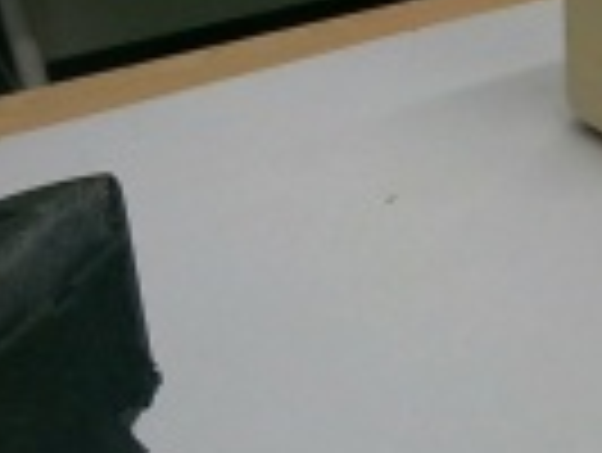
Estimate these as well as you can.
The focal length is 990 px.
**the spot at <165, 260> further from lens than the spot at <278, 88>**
nope

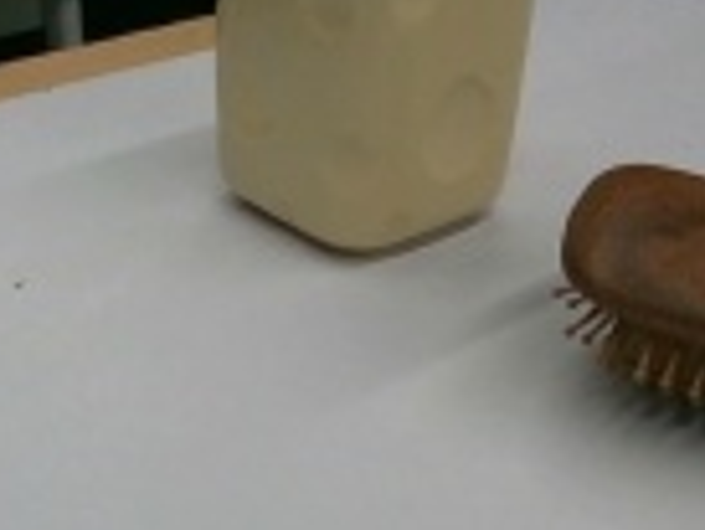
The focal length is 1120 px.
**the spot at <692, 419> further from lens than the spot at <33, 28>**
nope

